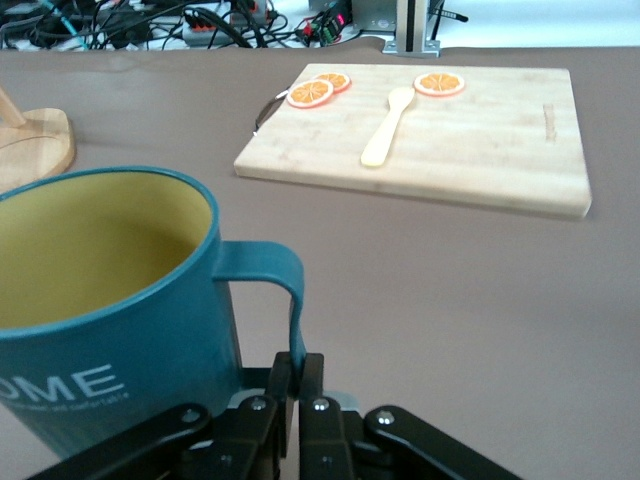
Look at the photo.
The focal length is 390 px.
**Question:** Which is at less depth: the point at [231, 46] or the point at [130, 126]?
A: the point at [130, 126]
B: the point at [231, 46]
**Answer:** A: the point at [130, 126]

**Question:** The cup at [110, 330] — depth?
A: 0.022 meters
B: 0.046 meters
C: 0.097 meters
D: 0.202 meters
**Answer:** C: 0.097 meters

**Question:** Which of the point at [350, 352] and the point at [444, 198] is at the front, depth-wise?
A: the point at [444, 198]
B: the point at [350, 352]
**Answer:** B: the point at [350, 352]

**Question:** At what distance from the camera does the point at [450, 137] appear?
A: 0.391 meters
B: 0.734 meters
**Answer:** A: 0.391 meters

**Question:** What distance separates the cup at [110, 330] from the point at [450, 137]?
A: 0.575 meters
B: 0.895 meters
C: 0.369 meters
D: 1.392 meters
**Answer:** C: 0.369 meters

